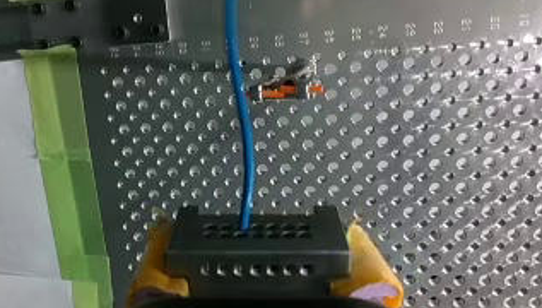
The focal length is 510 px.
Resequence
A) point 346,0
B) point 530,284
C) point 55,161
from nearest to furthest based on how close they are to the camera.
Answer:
point 346,0 < point 530,284 < point 55,161

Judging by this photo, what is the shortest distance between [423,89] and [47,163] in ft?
1.091

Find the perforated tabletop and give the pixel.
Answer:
[438,166]

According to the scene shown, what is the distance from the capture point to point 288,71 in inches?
16.48

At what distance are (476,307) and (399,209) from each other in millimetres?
108

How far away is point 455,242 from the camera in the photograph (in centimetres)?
43.1

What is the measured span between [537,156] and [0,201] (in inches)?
18.50

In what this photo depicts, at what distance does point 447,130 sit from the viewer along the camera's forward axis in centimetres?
41.3

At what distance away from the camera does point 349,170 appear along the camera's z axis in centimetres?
42.9

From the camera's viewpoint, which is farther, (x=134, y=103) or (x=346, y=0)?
(x=134, y=103)

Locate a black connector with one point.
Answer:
[257,242]

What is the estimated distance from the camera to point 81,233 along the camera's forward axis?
0.475 meters

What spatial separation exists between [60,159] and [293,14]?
0.798ft

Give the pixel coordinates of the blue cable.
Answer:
(247,144)

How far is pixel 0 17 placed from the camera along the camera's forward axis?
0.446m

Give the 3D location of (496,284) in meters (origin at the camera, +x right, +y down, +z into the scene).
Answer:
(0.188, 0.109, 0.435)

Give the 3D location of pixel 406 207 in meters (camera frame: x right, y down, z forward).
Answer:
(0.112, 0.045, 0.431)

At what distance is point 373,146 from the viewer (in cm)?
42.3

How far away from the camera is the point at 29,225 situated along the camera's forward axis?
480 mm
